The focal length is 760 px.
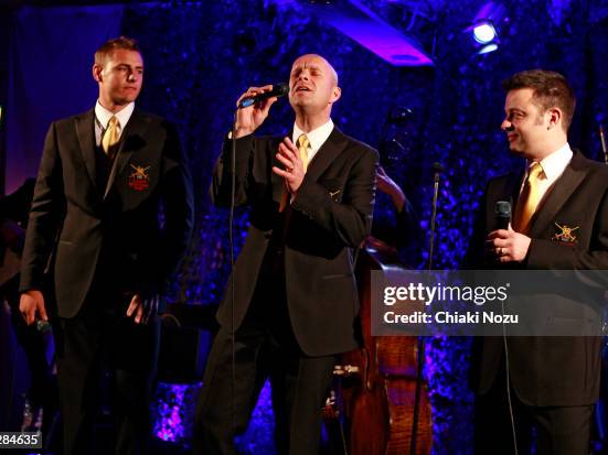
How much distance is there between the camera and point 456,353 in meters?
4.79

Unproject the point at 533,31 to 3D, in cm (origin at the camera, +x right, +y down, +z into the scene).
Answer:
(143, -123, 474)

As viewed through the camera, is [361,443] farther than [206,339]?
No

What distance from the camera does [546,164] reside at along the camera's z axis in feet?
9.06

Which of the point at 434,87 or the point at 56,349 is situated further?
the point at 434,87

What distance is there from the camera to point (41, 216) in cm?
322

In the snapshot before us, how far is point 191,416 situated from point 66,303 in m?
2.18

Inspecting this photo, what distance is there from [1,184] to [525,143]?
409 centimetres

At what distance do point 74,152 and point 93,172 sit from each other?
0.44ft

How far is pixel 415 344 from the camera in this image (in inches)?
145

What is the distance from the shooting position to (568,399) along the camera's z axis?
249 cm

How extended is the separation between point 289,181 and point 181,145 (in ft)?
2.65

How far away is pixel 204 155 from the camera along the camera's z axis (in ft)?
17.4

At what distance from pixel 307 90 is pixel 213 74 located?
2435mm

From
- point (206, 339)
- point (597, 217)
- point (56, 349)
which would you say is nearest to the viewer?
point (597, 217)

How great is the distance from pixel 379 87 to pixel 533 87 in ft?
7.40

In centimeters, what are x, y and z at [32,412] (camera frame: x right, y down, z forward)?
(-182, 125, 513)

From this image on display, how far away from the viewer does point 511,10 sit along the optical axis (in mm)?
4787

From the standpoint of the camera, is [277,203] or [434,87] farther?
[434,87]

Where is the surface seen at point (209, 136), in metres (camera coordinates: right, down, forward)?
(-0.66, -0.64, 5.33)

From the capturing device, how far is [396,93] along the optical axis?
498 cm

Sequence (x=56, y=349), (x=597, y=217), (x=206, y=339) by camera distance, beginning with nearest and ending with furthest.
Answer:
(x=597, y=217), (x=56, y=349), (x=206, y=339)

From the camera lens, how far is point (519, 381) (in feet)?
8.38
